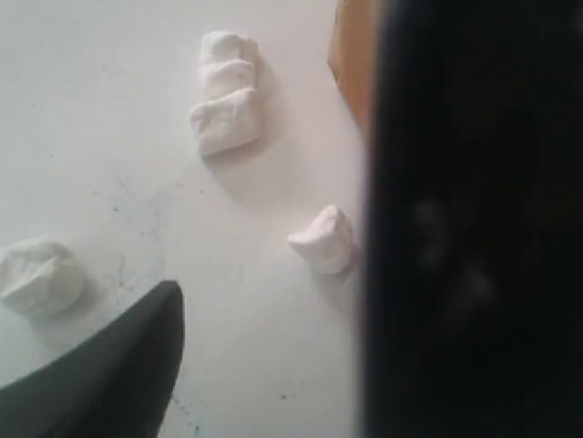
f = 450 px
Give the depth of pixel (275,63) relative to the camera. Give it in mm.
=> 189
Compute the depth of pixel (203,203) in camera coordinates. Give it in mm.
=> 163
Give me the depth of pixel (86,182). Give it in mm.
=> 158
Estimate, in the real 3D scene, the distance from pixel (263,386) to pixel (127,422). Give it in mm.
=> 72
how much farther is pixel (196,190) compared to pixel (127,422)
Give it in mm.
=> 82
what is distance of pixel (263,386) to the camera
Give it in mm.
=> 148
Report the depth value at pixel (33,396). Give it in mm.
=> 66
Pixel (203,203) from pixel (86,182), distance? Give it in mm.
=> 41
